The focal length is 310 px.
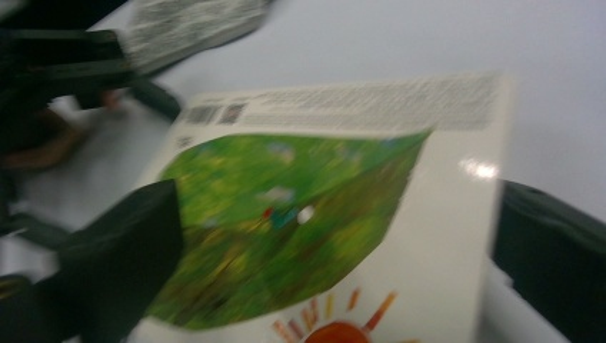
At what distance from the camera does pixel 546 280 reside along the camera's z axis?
0.066 metres

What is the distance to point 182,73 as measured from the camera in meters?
0.254

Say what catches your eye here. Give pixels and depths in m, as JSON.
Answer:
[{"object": "cover", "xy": [322, 215], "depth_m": 0.117}]

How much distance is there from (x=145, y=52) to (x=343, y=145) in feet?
0.743

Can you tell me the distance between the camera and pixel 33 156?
0.229 metres

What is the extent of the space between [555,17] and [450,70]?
0.059 metres

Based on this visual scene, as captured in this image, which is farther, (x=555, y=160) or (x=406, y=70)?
(x=406, y=70)

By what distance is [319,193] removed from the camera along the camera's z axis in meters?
0.123

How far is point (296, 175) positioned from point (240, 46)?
0.155 m

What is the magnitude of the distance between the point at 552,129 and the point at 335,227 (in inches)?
4.24

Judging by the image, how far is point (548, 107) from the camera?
14.0 centimetres

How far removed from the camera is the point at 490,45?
0.167m

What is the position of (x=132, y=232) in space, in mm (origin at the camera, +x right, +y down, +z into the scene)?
(-35, 13, 64)

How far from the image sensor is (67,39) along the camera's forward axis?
0.192 m

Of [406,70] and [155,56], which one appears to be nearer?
[406,70]

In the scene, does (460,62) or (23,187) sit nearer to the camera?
(460,62)

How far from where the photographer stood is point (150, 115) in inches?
9.38

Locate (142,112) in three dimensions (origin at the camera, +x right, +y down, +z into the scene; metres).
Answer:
(-0.127, -0.047, 0.244)
